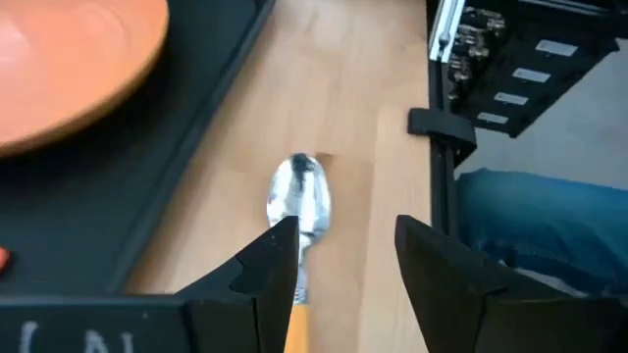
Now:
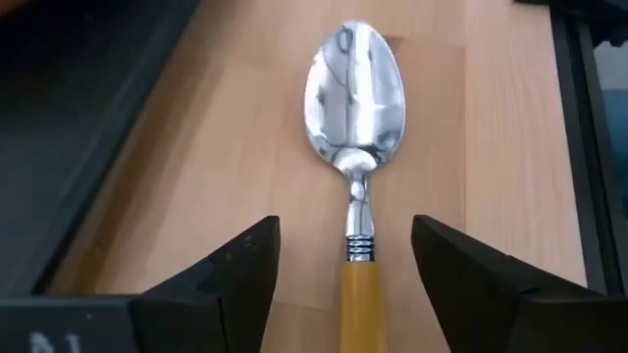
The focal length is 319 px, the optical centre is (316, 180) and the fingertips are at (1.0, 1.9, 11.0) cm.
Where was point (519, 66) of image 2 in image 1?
[407, 177]
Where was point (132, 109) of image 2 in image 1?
[169, 188]
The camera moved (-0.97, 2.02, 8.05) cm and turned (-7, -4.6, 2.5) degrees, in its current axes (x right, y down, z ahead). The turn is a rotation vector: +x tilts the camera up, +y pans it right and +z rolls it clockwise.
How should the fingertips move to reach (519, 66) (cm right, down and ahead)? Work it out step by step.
In image 1: (407, 177)
Lens distortion: small
With the camera's turn undone = (407, 177) rotated by (7, 4.6, -2.5) degrees = (435, 132)
Disparity in x = 435 - 519 = -84 px
Pixels from centre = 435 - 316 = 119 px
Depth = (focal length * move right - pixels from centre * move ahead) / disparity = (319 * (-0.97) - 119 * 8.05) / (-84) = (-309.43 - 957.95) / (-84) = -1267.38 / (-84) = 15.1 cm
Right of the camera = (x - centre x) * depth / focal length = (519 - 316) * 15.1 / 319 = 9.6 cm
Down from the camera = (y - centre y) * depth / focal length = (66 - 180) * 15.1 / 319 = -5.4 cm
Offset = (right, down, depth) - fingertips = (9.6, -5.4, 15.1) - (1.0, 1.9, 11.0) = (8.6, -7.3, 4.1) cm
If I closed now, would that point be between the fingertips? no
